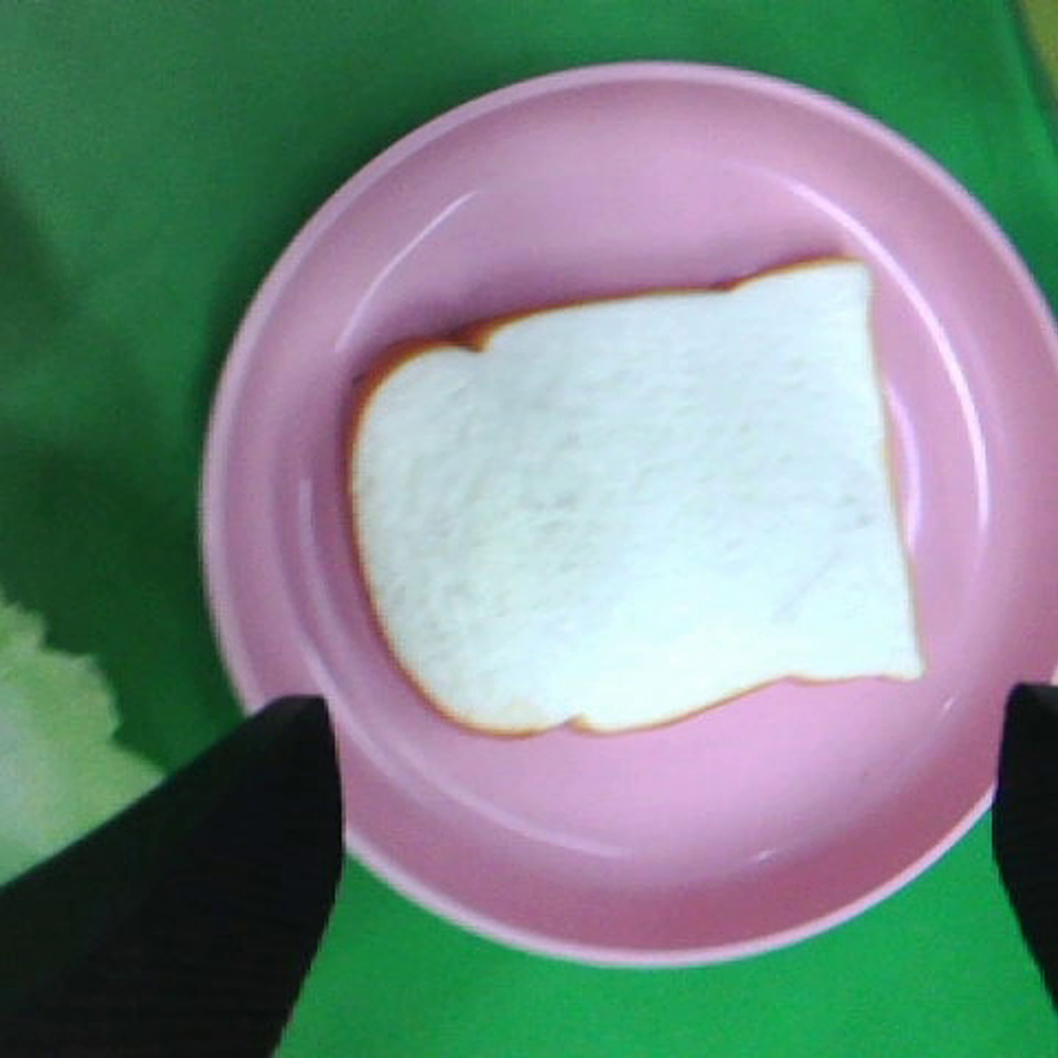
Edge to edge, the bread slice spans 124 millimeters.
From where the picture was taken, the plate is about 231 millimeters away.
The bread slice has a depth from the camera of 243 millimeters.
